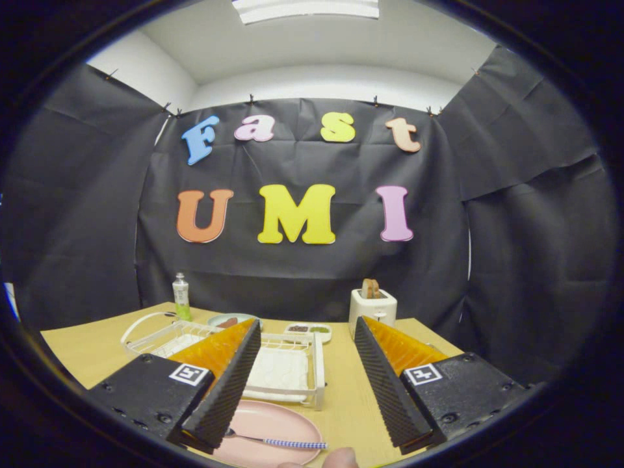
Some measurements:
Question: Give me the range from the camera to the bottle near (x=181, y=296).
Answer: Approximately 59.3 cm.

Question: the depth at the toaster near (x=372, y=305)?
Answer: Approximately 53.8 cm.

Question: How far do you reckon the toaster near (x=372, y=305) is from the white dish rack near (x=285, y=370)?
Answer: Approximately 31.0 cm.

Question: From the spot at (x=170, y=154), how far is the spot at (x=378, y=96)?
Answer: Approximately 139.9 cm.

Question: How far back is the spot at (x=277, y=268) relative to the white dish rack near (x=285, y=370), as seen by the camera?
Answer: Approximately 51.5 cm.

